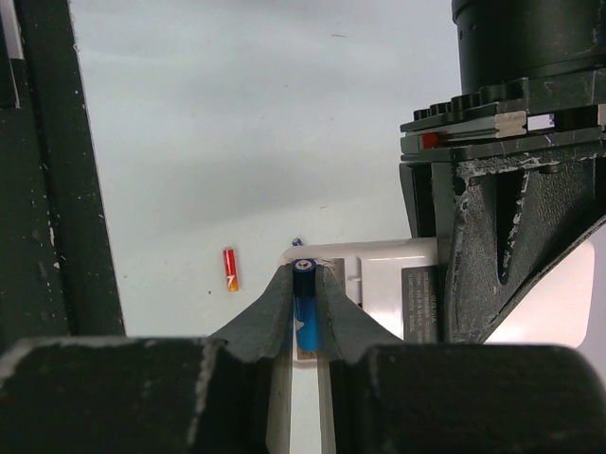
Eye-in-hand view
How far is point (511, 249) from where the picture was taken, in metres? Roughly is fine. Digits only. 0.14
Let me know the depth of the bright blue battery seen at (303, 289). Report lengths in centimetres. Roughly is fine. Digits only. 11
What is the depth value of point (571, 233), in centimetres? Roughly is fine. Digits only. 14
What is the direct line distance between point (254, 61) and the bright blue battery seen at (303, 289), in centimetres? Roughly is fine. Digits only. 38
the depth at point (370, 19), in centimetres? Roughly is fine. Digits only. 52
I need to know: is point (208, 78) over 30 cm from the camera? yep
